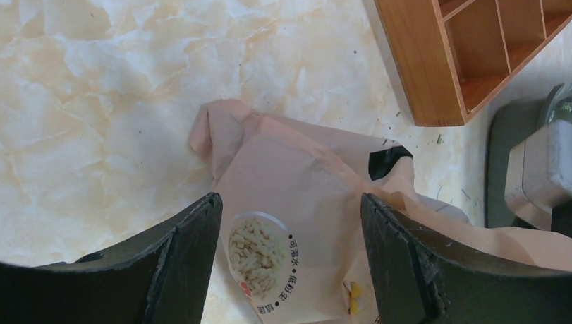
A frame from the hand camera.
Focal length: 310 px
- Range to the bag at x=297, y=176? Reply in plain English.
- The depth is 16.8cm.
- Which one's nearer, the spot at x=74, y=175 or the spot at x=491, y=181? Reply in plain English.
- The spot at x=74, y=175, it seems.
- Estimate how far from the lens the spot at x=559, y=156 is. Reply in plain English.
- Roughly 10.9cm from the viewpoint.
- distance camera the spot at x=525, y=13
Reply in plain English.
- Maybe 31.6cm.
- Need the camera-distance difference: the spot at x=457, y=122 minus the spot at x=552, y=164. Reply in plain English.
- About 15.1cm.
